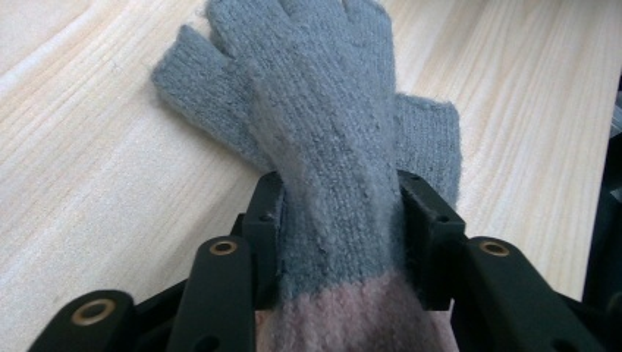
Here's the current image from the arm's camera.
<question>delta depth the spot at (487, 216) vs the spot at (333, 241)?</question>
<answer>Around 5.6 cm.</answer>
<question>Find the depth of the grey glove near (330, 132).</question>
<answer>Around 8.4 cm.</answer>
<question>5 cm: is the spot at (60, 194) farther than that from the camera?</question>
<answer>Yes.</answer>
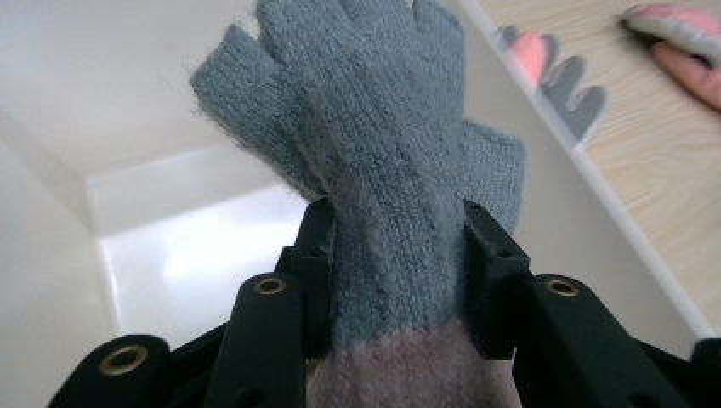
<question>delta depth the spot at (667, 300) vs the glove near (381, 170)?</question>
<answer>Around 19.6 cm.</answer>
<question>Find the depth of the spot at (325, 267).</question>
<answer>Around 7.7 cm.</answer>
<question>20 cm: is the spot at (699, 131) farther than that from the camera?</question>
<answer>Yes.</answer>
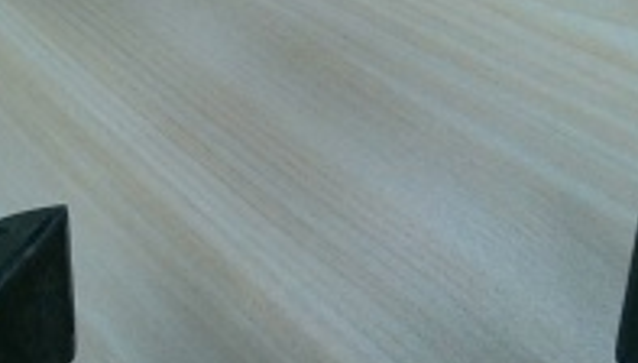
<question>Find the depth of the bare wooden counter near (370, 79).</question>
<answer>Around 15.9 cm.</answer>
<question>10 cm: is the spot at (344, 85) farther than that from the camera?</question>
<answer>Yes.</answer>
